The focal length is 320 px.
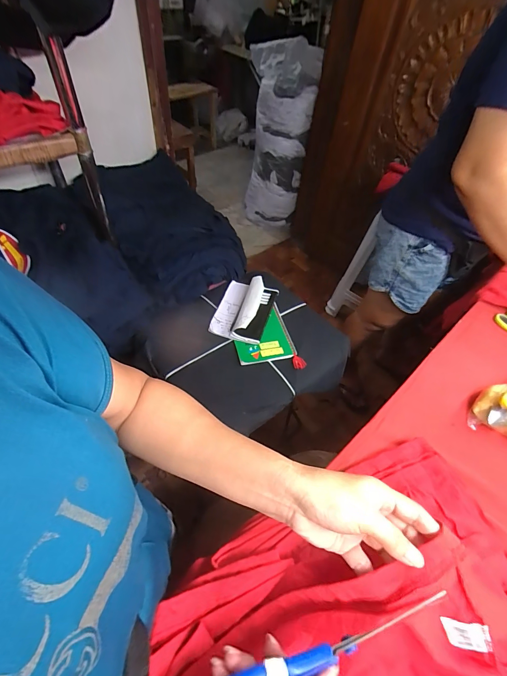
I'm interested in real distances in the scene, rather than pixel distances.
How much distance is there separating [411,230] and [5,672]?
996mm

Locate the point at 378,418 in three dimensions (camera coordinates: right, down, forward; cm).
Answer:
(20.8, 13.5, 53.8)

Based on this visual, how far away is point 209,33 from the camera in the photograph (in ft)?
7.040

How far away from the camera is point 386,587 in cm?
26.4

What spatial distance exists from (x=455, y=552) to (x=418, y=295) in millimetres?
817

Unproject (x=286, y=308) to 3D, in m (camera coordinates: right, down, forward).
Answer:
(0.096, -0.088, 0.952)

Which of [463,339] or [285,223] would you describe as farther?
[285,223]

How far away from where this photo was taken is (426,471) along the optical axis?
45.0cm

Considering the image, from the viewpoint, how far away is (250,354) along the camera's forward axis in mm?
815

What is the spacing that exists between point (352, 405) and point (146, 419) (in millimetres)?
1361

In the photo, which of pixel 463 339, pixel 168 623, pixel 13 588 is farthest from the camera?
pixel 463 339

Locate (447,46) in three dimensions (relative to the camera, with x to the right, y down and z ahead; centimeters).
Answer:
(79.6, -119.5, 132.5)

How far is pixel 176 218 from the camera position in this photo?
930 mm

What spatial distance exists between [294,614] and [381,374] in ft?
4.534

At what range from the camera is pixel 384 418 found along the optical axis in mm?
539

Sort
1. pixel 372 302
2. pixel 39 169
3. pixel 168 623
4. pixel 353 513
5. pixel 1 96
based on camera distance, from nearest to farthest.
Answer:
pixel 353 513
pixel 168 623
pixel 1 96
pixel 39 169
pixel 372 302

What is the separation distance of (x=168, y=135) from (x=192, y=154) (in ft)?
3.631

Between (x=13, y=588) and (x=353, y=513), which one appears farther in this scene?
(x=353, y=513)

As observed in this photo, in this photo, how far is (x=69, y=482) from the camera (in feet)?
0.682

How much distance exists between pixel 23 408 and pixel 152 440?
162 mm

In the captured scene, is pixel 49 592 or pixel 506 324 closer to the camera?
pixel 49 592

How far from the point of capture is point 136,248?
87.3cm

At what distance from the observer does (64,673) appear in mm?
194
